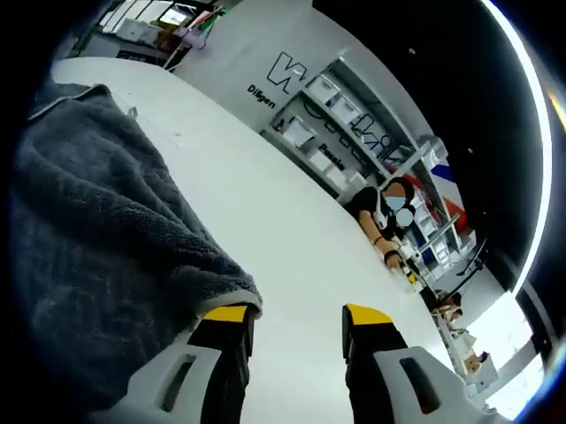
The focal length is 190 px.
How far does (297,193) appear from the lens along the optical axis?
0.555m

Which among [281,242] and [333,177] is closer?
[281,242]

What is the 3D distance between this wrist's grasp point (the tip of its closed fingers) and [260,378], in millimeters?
89

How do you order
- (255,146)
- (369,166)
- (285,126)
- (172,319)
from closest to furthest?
1. (172,319)
2. (255,146)
3. (285,126)
4. (369,166)

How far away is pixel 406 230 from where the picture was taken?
10.347ft

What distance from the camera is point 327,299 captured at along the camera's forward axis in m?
0.274

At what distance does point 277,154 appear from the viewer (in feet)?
2.580

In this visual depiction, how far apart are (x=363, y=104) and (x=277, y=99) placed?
1200mm

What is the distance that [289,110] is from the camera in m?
2.177

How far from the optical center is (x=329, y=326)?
228 mm

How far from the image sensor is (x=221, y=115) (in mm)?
619

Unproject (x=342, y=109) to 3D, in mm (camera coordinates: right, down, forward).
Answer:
(518, -1159, 1671)

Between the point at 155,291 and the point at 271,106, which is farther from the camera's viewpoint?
the point at 271,106

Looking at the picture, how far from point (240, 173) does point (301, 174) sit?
0.491 metres

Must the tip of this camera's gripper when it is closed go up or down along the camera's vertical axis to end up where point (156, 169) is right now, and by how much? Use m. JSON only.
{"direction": "up", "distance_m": 0.119}

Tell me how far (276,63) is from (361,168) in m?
1.972

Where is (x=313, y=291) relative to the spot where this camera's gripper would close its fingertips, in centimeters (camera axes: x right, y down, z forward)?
(1.9, 5.1, 13.5)

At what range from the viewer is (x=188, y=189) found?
220 mm

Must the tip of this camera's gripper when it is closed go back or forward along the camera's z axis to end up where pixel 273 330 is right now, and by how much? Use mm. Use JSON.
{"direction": "forward", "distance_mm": 38}

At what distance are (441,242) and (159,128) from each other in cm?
386.8

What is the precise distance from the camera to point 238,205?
0.283 meters

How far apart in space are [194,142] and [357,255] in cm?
54.8

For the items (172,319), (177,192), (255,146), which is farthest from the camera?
(255,146)

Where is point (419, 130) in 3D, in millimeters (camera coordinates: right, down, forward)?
(2065, -1475, 2284)

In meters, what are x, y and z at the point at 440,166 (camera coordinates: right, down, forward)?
(2.799, -1.023, 2.628)

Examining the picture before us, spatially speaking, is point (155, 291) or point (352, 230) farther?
point (352, 230)

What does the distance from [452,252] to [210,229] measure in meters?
5.117
